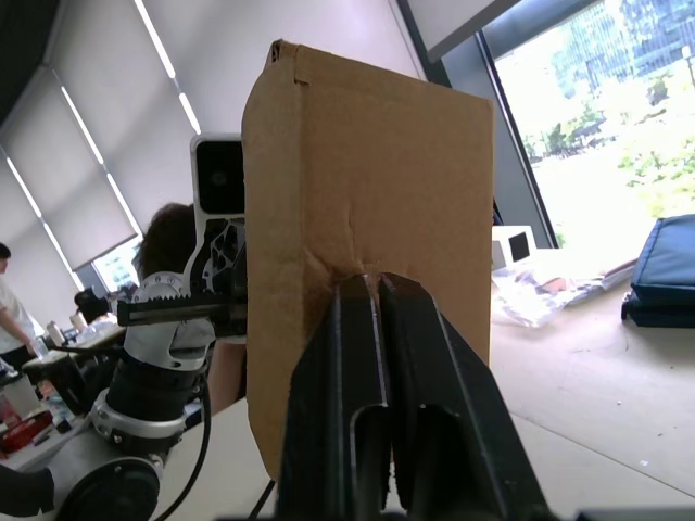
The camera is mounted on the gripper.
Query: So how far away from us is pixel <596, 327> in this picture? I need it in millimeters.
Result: about 482mm
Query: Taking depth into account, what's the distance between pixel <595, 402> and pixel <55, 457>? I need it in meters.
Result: about 0.43m
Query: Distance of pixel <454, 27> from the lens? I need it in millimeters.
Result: about 1033mm
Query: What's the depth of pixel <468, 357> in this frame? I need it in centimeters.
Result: about 7cm
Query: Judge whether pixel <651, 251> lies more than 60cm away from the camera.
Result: nope
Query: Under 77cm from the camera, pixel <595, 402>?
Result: yep
